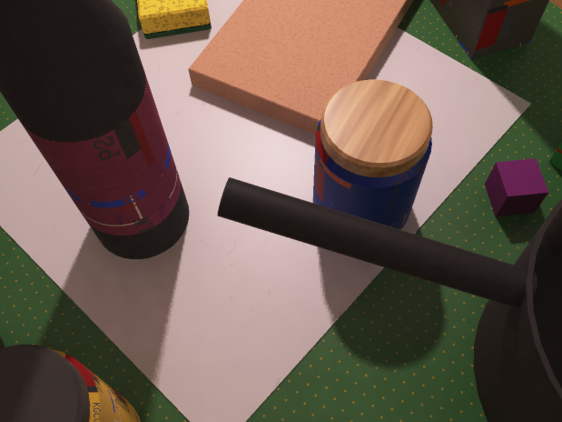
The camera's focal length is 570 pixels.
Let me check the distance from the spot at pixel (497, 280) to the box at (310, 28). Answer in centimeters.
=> 31.7 centimetres
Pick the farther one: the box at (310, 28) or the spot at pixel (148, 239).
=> the box at (310, 28)
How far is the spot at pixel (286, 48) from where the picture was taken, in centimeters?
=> 51.8 centimetres
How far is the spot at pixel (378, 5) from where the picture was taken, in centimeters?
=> 54.3 centimetres
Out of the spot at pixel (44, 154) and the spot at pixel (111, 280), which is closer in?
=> the spot at pixel (44, 154)
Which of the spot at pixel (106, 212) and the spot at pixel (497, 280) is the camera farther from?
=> the spot at pixel (106, 212)
